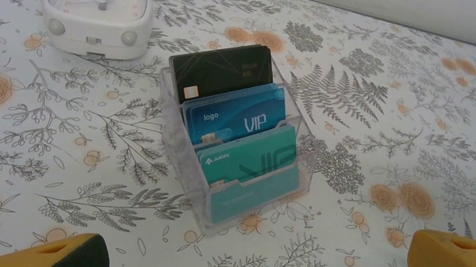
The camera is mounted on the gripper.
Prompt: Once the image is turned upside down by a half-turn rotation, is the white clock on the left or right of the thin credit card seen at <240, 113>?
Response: Right

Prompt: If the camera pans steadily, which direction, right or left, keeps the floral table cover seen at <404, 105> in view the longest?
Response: Right

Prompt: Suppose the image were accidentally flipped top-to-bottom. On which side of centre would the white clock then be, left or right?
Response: Left

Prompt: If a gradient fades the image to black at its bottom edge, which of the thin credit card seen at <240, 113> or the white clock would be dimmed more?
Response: The thin credit card

